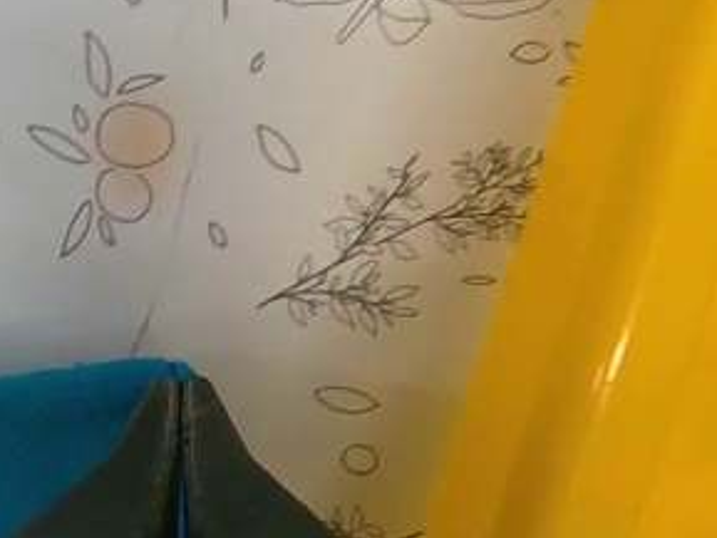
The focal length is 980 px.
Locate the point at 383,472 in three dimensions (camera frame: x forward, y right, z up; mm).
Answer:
(178, 4, -36)

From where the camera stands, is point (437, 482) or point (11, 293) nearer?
point (11, 293)

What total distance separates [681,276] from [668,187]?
0.035 feet

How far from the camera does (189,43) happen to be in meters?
0.160

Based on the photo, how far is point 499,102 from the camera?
175 millimetres

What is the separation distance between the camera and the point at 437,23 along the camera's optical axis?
0.171 metres

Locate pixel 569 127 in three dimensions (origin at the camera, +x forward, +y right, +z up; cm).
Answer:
(17.3, 3.5, 2.4)

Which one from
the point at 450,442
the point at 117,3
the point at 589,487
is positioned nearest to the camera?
the point at 589,487

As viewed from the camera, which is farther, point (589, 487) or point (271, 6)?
point (271, 6)

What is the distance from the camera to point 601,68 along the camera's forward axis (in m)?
0.166

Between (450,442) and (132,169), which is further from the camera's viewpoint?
(450,442)

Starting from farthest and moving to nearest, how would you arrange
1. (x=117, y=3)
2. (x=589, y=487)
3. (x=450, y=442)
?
1. (x=450, y=442)
2. (x=117, y=3)
3. (x=589, y=487)

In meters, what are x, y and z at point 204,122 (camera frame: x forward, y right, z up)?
(0.162, -0.026, 0.025)

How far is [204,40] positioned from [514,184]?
6.0cm

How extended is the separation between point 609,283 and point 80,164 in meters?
0.085

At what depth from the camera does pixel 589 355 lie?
0.121 metres

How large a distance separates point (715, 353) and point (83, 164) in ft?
0.390

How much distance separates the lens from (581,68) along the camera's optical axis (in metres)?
0.174

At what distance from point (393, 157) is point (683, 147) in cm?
6.2

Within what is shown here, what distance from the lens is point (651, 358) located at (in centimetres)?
12.0

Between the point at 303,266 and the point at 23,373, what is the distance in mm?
51

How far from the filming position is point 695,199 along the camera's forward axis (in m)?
0.120

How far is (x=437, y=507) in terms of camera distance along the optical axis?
179mm
